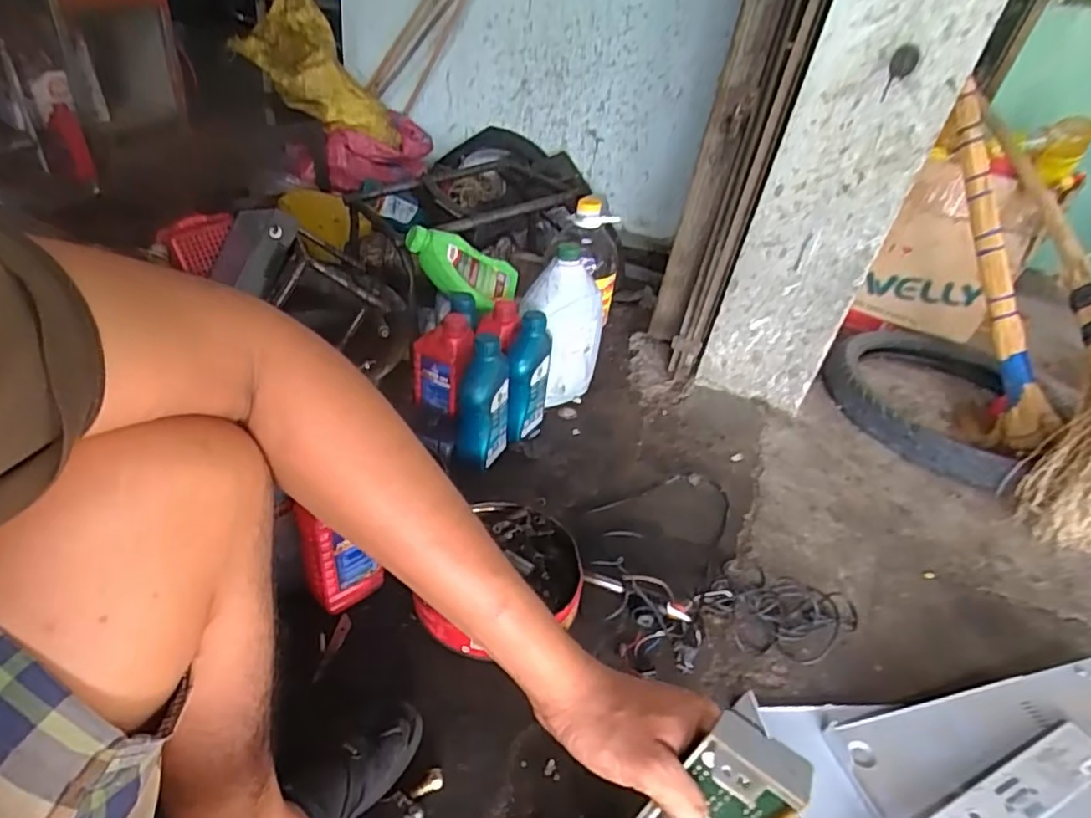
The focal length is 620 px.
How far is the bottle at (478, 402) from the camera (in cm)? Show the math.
Edge pixels: (485, 333), (479, 471)
True span: about 24.3 cm
Apparent span = sqrt((485 - 479)^2 + (471 - 333)^2) = 138 px
Distance = focal length * true span / apparent span = 620 * 24.3 / 138 = 109.2 cm
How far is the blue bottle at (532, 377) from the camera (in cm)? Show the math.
Edge pixels: (532, 310), (518, 443)
True span: about 25.1 cm
Apparent span = sqrt((532 - 518)^2 + (443 - 310)^2) = 134 px
Distance = focal length * true span / apparent span = 620 * 25.1 / 134 = 116.1 cm
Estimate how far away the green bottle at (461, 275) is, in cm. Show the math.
Edge pixels: (405, 237), (515, 297)
True span: about 24.1 cm
Apparent span = sqrt((515 - 405)^2 + (297 - 237)^2) = 125 px
Distance = focal length * true span / apparent span = 620 * 24.1 / 125 = 119.5 cm
